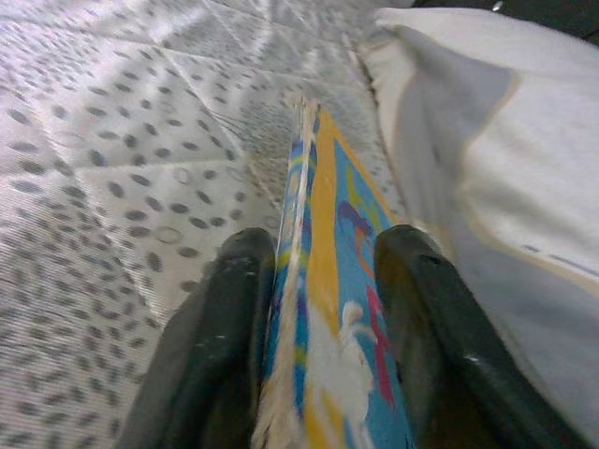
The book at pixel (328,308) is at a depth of 10.0 cm.
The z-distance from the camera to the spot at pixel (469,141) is 26.4 cm.
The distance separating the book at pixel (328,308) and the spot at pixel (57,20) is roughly 22.1 cm.
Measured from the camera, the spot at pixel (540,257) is 19.0 cm away.
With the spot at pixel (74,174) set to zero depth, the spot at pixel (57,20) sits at 5.5 cm.
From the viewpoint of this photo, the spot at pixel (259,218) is 19.7 cm away.
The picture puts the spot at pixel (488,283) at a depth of 21.4 cm.
